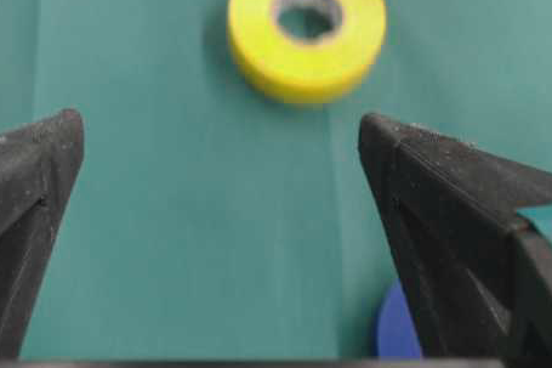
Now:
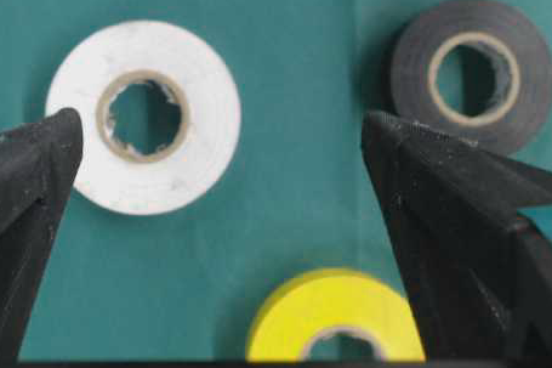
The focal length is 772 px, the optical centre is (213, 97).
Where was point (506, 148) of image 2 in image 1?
out of view
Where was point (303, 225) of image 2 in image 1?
out of view
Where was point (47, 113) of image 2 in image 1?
out of view
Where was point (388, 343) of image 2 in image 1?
out of view
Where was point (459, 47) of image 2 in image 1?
out of view
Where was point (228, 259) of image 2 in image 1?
out of view
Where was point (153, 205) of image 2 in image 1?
out of view
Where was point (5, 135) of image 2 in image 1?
on the gripper
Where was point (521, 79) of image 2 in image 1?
out of view
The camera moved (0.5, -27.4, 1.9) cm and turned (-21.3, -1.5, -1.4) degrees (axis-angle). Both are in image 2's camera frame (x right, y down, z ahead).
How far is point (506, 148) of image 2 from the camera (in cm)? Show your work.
In image 1: out of view, so can't triangulate
Depth by eye ≈ 31.0 cm
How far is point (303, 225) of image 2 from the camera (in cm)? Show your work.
In image 1: out of view, so can't triangulate
Depth by eye ≈ 32.4 cm
